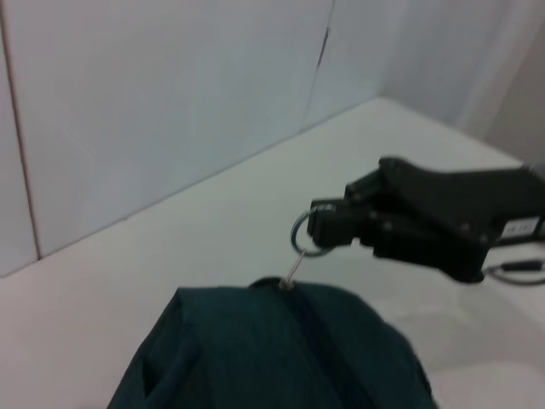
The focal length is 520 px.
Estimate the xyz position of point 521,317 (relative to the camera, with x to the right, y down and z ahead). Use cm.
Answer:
(25.5, 11.1, 52.5)

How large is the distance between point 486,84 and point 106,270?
1.146 m

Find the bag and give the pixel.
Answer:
(272, 349)

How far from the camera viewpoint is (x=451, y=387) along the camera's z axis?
44.4 centimetres

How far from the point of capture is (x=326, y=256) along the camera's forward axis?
543mm

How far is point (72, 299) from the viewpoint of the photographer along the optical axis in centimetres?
44.5

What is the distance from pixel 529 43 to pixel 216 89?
1.215 m

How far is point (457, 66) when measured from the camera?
41.93 inches

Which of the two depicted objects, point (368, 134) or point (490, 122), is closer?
point (368, 134)

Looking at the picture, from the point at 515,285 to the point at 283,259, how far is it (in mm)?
252

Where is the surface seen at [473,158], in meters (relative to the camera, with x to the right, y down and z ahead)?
(0.300, -0.071, 0.758)

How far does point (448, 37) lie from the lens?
0.939 meters

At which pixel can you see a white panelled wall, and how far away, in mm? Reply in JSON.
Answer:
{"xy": [171, 112], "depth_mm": 491}

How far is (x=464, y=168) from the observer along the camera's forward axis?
0.734m

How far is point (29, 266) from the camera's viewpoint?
1.516ft

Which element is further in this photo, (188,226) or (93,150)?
(188,226)

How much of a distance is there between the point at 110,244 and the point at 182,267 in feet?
0.241

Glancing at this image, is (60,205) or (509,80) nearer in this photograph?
(60,205)

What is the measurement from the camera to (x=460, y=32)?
0.971 meters
